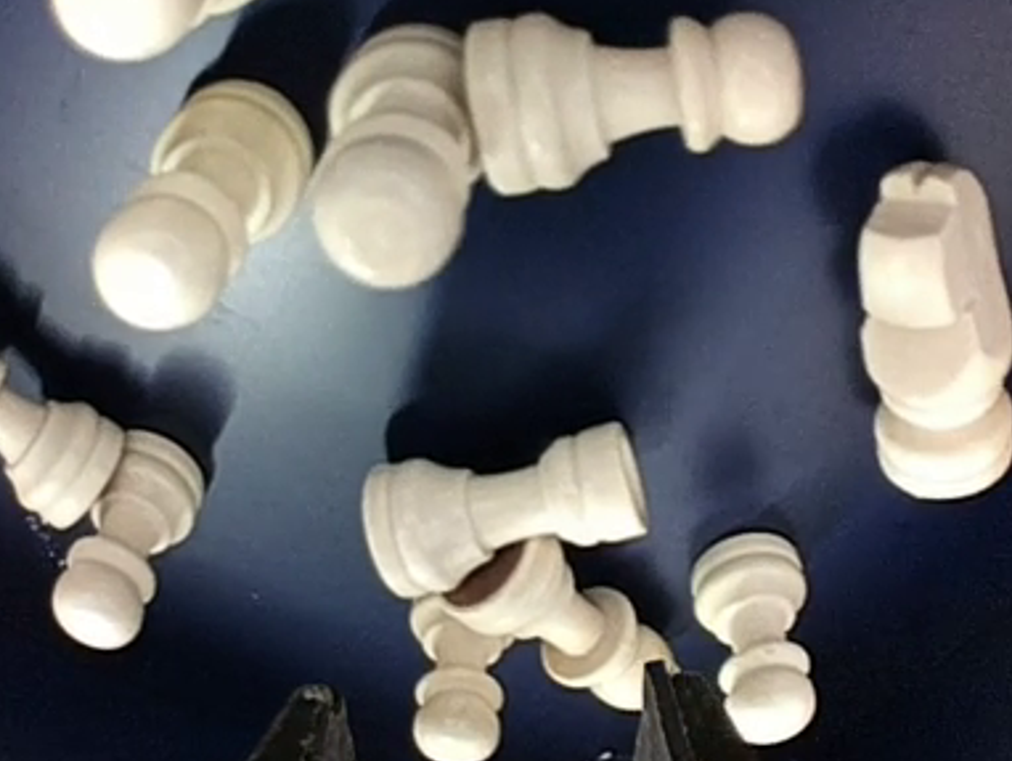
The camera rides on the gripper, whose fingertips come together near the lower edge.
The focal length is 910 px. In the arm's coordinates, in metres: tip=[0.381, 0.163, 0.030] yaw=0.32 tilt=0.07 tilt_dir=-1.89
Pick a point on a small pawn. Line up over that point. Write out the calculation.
Small pawn: pixel (456, 706)
Spot straight below the gripper: (498, 628)
Gap right in the image ≈ -0.006 m
Gap up in the image ≈ -0.009 m
Image right, in the arm's axes = (cos(yaw), sin(yaw)) = (cos(0.32), sin(0.32)) = (0.949, 0.315)
Image up, in the arm's axes = (-sin(yaw), cos(yaw)) = (-0.315, 0.949)
Move = gap right × image right + gap up × image up = -0.006 × (0.949, 0.315) + (-0.009) × (-0.315, 0.949) = (-0.003, -0.010) m
New position = tip + move = (0.381, 0.163) + (-0.003, -0.010) = (0.378, 0.153) m
Length of the move = √((-0.003)² + (-0.010)²) = 0.010 m
Lined up before moving (within 0.02 m)? 0.010 < 0.02, so yes
